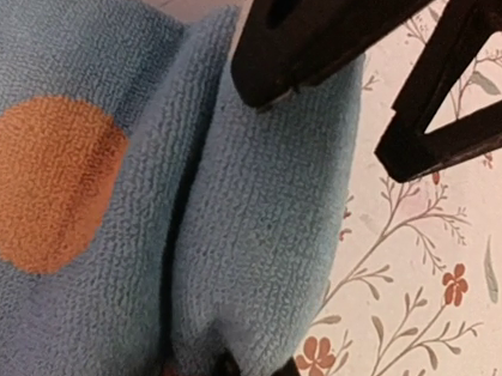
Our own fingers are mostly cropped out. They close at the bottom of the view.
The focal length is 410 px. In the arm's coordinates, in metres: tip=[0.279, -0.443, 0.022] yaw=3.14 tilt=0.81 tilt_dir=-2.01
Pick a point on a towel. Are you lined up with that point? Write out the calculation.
Towel: at (94, 222)
Going straight down, the gripper lands at: (228, 355)
Offset right in the image ≈ -0.041 m
Offset up in the image ≈ 0.035 m
Image right, in the arm's axes = (cos(yaw), sin(yaw)) = (cos(3.14), sin(3.14)) = (-1.000, 0.002)
Image up, in the arm's axes = (-sin(yaw), cos(yaw)) = (-0.002, -1.000)
Move = offset right * image right + offset up * image up = -0.041 * (-1.000, 0.002) + 0.035 * (-0.002, -1.000) = (0.041, -0.035) m
Goal = tip + move = (0.279, -0.443) + (0.041, -0.035) = (0.320, -0.478) m
Distance to move = sqrt(0.041^2 + (-0.035)^2) = 0.054 m
Lined up (within 0.02 m)? 0.054 >= 0.02, so no
